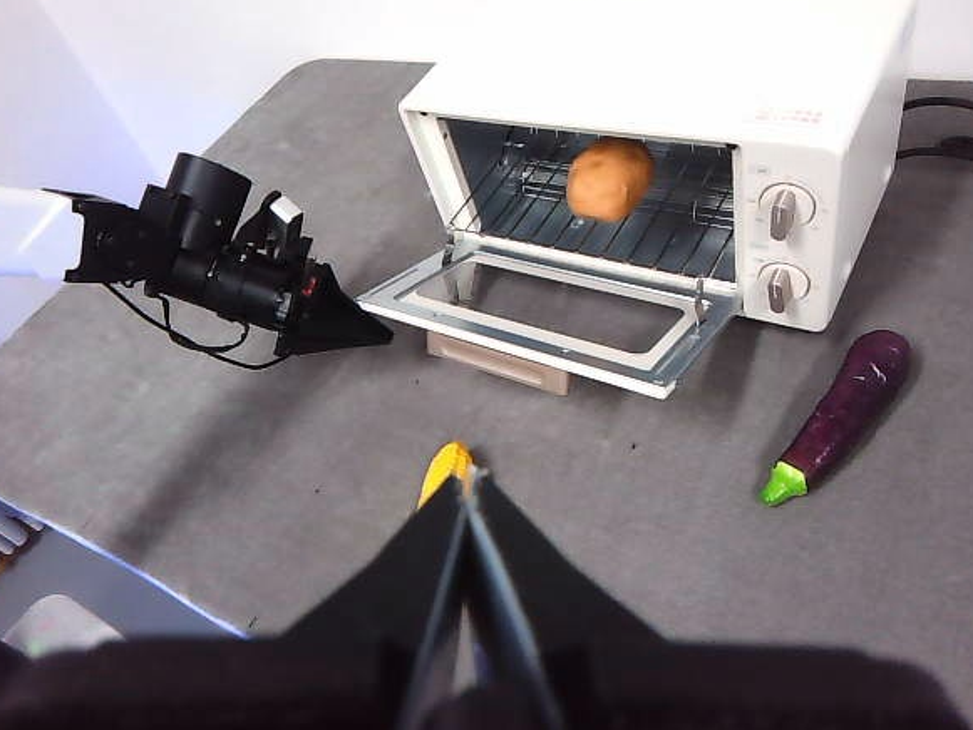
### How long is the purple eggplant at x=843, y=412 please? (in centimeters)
15.2

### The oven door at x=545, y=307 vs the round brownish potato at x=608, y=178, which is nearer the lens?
round brownish potato

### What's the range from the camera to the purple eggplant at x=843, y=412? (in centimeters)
54.0

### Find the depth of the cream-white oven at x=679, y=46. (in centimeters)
58.7

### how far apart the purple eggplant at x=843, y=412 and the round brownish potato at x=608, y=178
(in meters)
0.248

